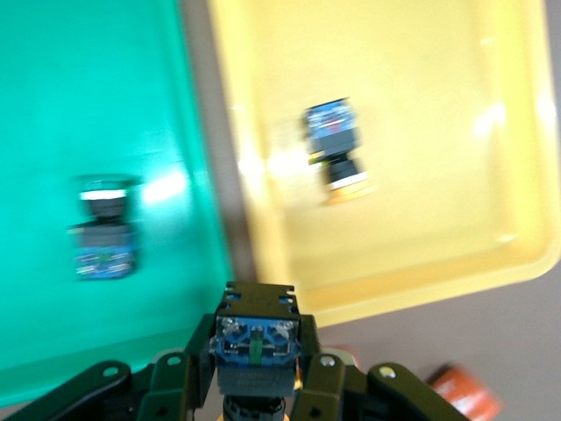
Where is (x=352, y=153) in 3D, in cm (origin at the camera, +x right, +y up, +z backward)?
(6.1, 5.1, -29.6)

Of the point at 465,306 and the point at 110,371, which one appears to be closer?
the point at 110,371

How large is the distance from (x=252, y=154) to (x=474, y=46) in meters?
0.227

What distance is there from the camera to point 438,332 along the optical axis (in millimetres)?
309

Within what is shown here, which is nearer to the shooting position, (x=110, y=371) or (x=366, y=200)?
(x=110, y=371)

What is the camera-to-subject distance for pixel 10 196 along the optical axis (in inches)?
10.51

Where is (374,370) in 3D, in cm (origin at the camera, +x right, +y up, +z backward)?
(3.0, -5.2, -11.0)

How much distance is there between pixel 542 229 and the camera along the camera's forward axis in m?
0.300

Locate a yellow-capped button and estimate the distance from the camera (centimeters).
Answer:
[254, 344], 13.6 centimeters

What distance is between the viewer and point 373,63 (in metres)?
0.295

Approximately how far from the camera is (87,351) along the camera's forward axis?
0.275 m

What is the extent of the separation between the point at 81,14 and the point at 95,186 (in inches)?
5.43

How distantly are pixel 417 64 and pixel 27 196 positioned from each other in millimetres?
346

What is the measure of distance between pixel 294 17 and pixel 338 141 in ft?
0.380

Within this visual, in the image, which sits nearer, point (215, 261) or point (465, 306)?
point (215, 261)

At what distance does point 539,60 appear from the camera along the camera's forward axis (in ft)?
0.932

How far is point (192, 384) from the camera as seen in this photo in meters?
0.116

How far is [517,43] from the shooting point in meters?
0.290
